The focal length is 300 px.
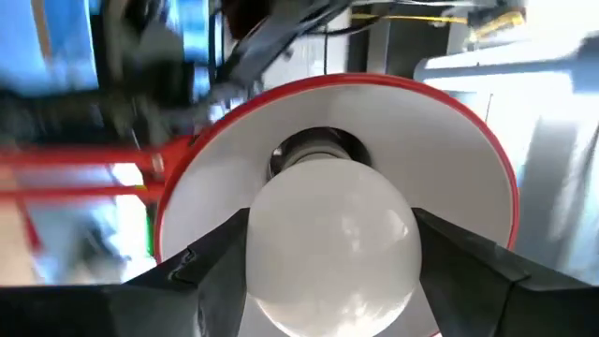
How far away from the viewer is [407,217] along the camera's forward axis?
9.1cm

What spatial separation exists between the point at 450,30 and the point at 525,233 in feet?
6.79

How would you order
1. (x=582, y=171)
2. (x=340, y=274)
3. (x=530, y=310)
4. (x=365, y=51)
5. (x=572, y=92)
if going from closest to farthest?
(x=530, y=310), (x=340, y=274), (x=572, y=92), (x=582, y=171), (x=365, y=51)

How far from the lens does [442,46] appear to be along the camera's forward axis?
2.98 metres

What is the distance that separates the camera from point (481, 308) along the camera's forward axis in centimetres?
6.7

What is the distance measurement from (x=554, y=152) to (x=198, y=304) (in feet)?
6.38

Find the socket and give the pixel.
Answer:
(318, 147)

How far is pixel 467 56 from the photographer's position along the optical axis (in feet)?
5.35

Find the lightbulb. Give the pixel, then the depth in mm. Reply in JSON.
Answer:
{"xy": [332, 241], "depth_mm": 87}

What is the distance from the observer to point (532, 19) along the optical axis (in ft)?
6.92

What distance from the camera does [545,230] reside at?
1.59 metres

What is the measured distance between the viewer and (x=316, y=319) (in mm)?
87

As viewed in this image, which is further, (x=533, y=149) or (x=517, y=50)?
(x=533, y=149)

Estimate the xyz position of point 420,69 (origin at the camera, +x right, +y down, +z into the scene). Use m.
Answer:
(0.785, -0.680, 2.066)

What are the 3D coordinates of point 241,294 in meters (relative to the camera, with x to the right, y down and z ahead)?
(-0.018, 0.036, 0.087)

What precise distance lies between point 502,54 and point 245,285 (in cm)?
168.5

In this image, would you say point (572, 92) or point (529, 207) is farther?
point (529, 207)

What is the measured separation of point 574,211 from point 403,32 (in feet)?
6.89

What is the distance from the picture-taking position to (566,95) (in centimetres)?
114.0
